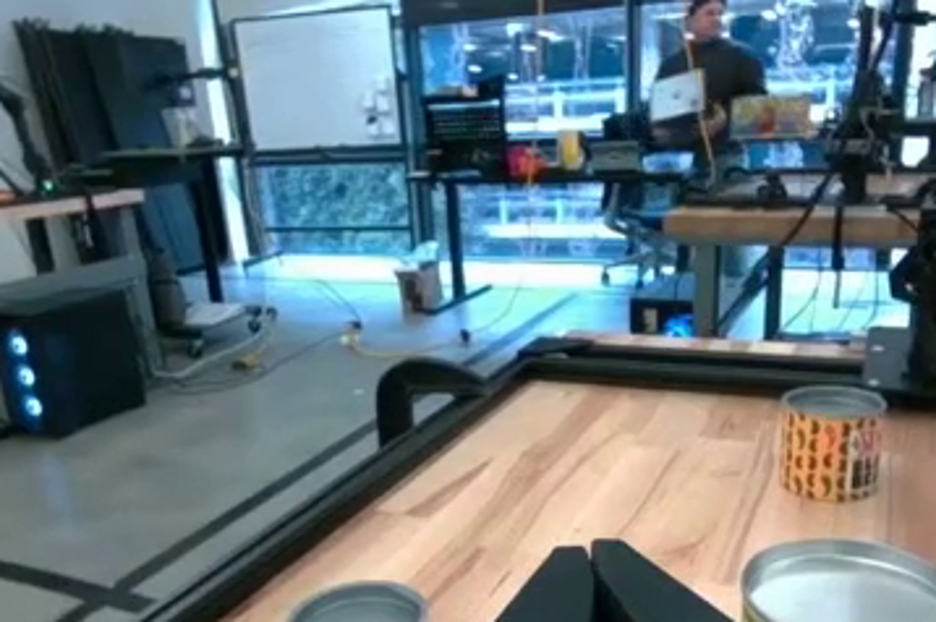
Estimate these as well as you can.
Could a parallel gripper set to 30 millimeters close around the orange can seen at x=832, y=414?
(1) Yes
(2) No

2

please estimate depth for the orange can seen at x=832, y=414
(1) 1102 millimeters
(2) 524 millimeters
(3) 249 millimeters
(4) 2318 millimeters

2

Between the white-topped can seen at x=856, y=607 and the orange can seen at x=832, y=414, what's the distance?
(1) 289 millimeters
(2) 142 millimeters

1

